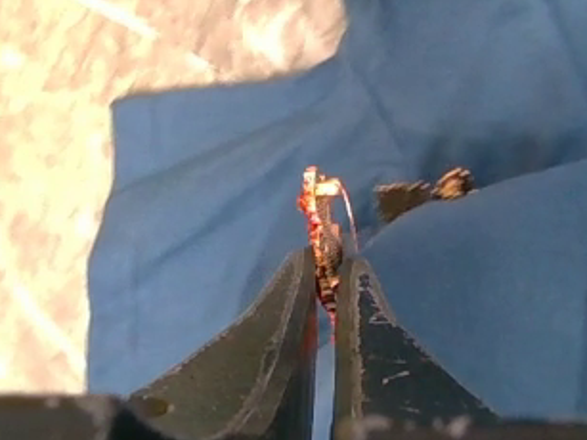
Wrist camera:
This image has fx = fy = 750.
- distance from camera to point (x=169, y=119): 29.2 cm
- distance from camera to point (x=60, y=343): 32.1 cm
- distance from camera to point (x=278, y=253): 28.8 cm
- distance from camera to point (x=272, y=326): 10.5 cm
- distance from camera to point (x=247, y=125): 28.5 cm
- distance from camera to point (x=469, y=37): 25.9 cm
